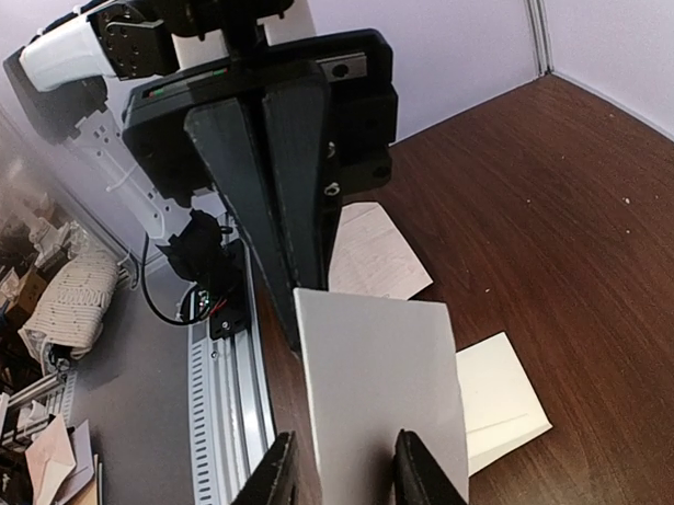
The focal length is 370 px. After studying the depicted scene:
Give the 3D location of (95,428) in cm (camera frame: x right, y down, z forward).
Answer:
(-41.3, 30.1, 49.4)

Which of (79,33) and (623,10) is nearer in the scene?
(79,33)

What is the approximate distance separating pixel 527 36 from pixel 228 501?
0.964m

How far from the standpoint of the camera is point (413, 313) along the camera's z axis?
0.396 ft

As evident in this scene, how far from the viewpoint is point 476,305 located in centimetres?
39.5

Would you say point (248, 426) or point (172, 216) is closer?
point (248, 426)

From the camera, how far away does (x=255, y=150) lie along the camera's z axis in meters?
0.101

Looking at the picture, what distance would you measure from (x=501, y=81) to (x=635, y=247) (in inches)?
20.01

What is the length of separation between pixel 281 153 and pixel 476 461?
32.2cm

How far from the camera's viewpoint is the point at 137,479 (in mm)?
404

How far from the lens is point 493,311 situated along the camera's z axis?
0.381m

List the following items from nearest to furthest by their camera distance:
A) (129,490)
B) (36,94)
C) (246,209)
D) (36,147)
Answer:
(246,209) < (36,94) < (129,490) < (36,147)

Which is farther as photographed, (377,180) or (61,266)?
(61,266)

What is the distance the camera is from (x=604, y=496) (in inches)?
8.38

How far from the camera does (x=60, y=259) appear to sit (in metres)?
1.076

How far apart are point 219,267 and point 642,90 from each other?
76.0 cm

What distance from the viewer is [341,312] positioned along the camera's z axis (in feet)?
0.298

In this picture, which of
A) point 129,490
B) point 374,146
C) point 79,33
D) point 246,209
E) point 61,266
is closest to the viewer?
point 246,209

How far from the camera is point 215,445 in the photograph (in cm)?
40.2

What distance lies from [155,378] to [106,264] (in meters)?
0.337

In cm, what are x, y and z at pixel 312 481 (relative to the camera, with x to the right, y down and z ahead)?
(-2.5, 23.8, 33.6)

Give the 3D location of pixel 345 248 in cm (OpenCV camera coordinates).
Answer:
(1.2, -0.6, 50.7)

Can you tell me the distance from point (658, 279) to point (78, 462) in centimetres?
84.9
